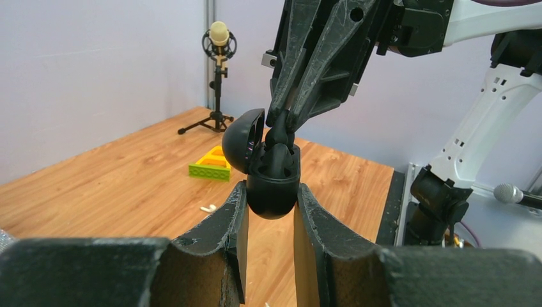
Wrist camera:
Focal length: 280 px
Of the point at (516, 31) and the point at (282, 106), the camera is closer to the point at (282, 106).
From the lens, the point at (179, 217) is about 21 inches away.
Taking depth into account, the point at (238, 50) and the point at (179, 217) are 24 inches apart.
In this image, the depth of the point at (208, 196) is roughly 23 inches.
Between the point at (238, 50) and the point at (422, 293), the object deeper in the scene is the point at (238, 50).
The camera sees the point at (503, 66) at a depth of 16 inches.
